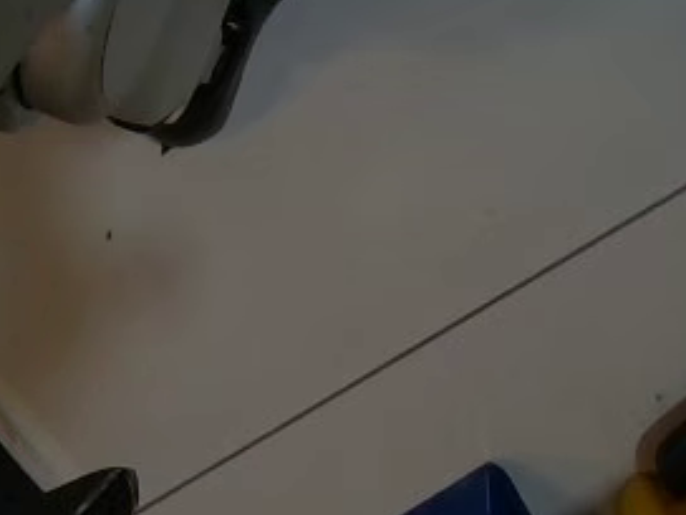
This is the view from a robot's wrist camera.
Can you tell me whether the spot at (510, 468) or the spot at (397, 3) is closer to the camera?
the spot at (397, 3)
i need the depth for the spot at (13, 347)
27.4 inches
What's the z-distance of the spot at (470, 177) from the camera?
25.7 inches
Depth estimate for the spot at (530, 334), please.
26.9 inches
